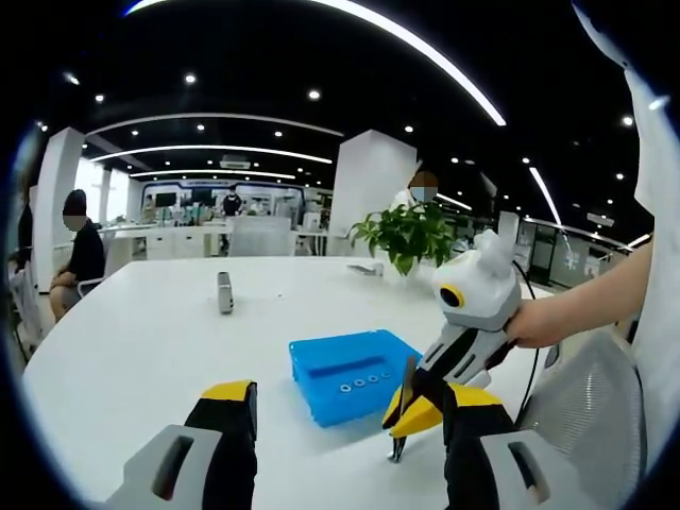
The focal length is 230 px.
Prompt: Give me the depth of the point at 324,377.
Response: Approximately 301mm.

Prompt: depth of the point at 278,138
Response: Approximately 3710mm.

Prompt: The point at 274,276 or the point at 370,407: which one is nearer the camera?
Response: The point at 370,407.

